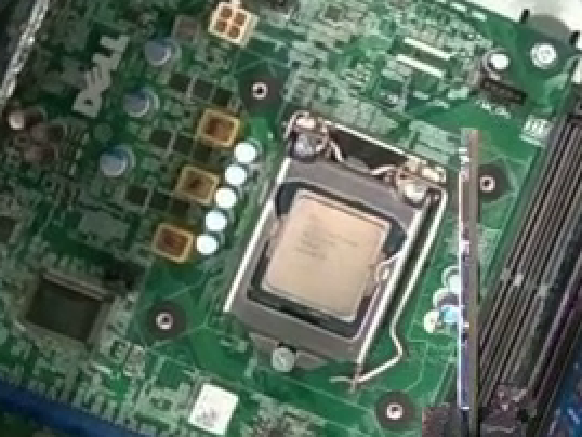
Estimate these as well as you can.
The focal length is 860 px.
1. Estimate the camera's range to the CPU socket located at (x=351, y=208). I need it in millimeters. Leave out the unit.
258
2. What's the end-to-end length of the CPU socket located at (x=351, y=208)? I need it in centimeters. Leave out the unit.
7.0
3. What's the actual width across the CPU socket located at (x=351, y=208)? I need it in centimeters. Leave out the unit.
4.9
